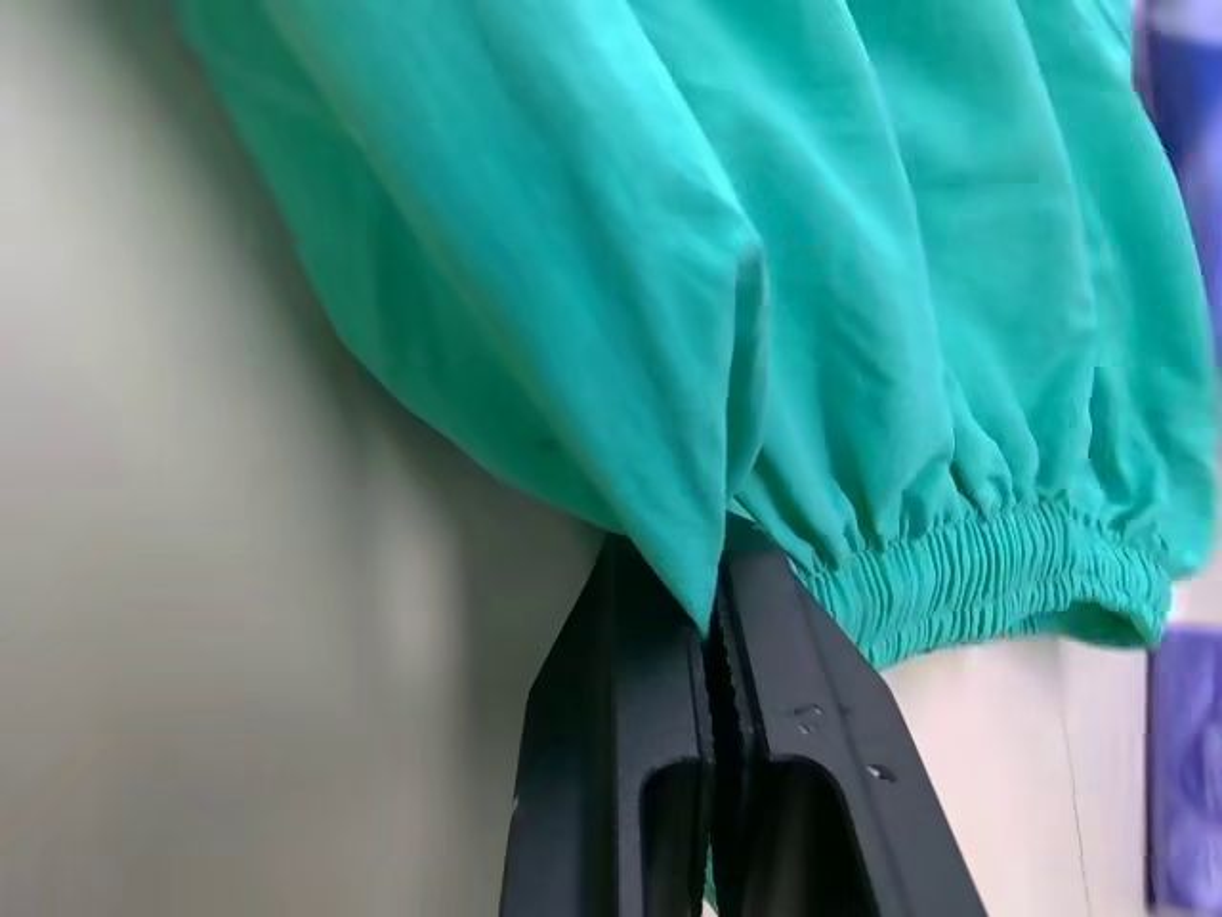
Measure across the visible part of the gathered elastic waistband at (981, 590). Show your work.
Actual span ~ 2.2 cm
Edges: (975, 510), (986, 641)
Span in the image = sqrt((986 - 975)**2 + (641 - 510)**2) = 131 px
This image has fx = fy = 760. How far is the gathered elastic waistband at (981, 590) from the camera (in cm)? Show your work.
Distance from the camera = focal length * actual span / span in the image = 760 * 2.2 / 131 = 12.8 cm
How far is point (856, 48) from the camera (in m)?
0.100
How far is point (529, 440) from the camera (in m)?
0.072
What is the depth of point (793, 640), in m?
0.067
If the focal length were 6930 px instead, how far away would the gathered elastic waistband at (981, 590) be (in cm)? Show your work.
Distance from the camera = focal length * actual span / span in the image = 6930 * 2.2 / 131 = 116.4 cm
